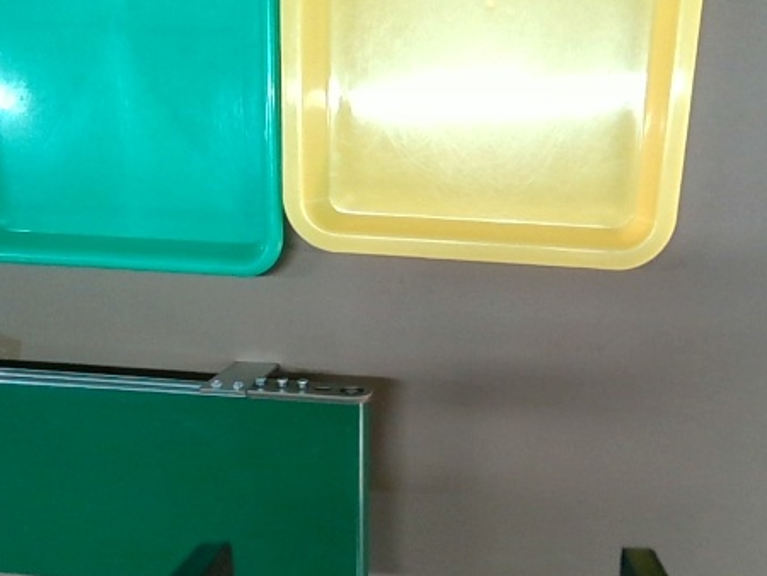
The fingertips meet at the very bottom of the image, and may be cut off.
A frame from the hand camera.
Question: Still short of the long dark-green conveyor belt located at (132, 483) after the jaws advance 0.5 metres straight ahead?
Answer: no

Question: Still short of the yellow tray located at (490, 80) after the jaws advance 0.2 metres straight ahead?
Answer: yes

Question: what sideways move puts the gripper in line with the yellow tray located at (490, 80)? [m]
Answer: right by 0.023 metres

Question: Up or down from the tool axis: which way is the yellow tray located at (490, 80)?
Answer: up

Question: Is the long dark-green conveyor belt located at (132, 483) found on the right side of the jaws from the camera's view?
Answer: no

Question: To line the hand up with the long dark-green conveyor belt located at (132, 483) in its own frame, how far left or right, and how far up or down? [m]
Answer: left by 0.227 metres and down by 0.086 metres

